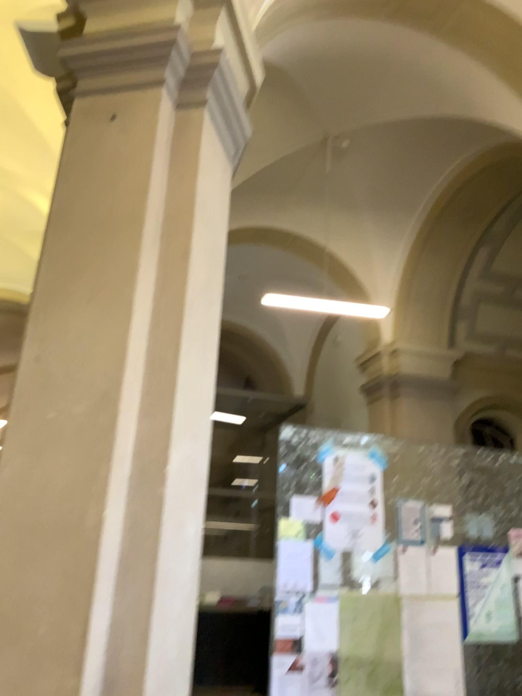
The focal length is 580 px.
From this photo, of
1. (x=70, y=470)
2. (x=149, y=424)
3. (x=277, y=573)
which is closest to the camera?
(x=70, y=470)

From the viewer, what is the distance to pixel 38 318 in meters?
2.81

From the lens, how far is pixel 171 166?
3.17 m

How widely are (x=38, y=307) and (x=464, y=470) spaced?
3081mm

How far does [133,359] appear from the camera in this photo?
9.09ft

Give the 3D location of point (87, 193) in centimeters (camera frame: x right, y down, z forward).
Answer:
(-92, -80, 305)

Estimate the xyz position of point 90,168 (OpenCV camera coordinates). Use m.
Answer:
(-0.92, -0.95, 3.11)

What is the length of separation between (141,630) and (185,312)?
146 centimetres

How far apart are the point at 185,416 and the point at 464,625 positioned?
2424 mm

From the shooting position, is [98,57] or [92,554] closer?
[92,554]

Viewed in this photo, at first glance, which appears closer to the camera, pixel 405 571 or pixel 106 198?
pixel 106 198

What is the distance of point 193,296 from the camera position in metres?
3.01

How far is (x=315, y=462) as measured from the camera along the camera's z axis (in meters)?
3.82

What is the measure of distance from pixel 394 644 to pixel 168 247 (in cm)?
276

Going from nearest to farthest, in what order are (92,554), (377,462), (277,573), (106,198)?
(92,554) < (106,198) < (277,573) < (377,462)

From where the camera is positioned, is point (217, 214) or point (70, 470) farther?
point (217, 214)

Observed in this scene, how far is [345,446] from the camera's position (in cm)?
394

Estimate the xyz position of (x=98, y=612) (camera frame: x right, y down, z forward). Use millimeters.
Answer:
(-649, 1050, 2303)

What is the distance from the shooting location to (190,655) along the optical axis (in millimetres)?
2771

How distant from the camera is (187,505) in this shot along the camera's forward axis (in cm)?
283

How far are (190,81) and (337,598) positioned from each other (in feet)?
10.5

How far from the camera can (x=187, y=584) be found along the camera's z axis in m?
2.79

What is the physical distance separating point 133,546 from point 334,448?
5.74 ft
